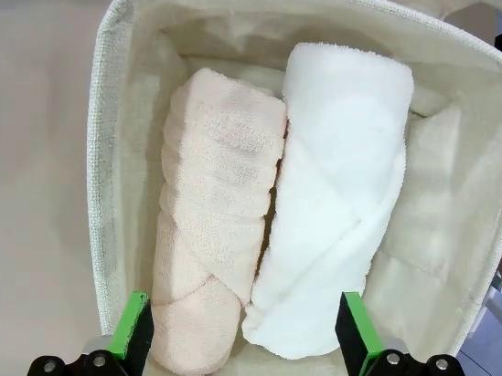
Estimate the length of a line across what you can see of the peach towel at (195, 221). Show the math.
Actual size ≈ 6.8 cm
Endpoints: (159, 214), (262, 236)
Size in pixels = sqrt((262 - 159)^2 + (236 - 214)^2) = 105 px
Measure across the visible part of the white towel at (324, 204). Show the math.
Actual size ≈ 7.0 cm
Endpoints: (276, 196), (389, 215)
Size in pixels = sqrt((389 - 276)^2 + (215 - 196)^2) = 115 px
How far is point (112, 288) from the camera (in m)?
0.153
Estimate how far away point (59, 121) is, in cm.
23.0
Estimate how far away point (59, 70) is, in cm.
21.5
